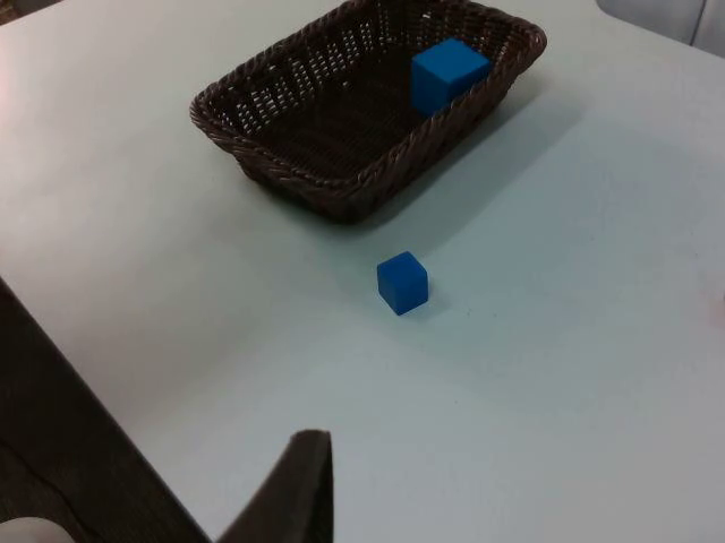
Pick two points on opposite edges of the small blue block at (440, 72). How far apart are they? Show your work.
Actual size ≈ 6.4 cm
Opposite edges: (412, 94), (472, 50)
Apparent size = √((472 − 412)² + (94 − 50)²) = 74 px
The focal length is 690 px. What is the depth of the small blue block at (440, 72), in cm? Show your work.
Distance from the camera = focal length × actual size ÷ apparent size = 690 × 6.4 ÷ 74 = 59.7 cm
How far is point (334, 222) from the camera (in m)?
0.573
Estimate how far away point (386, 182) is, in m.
0.538
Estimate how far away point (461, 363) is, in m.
0.472
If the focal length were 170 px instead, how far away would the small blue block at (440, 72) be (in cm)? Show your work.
Distance from the camera = focal length × actual size ÷ apparent size = 170 × 6.4 ÷ 74 = 14.7 cm
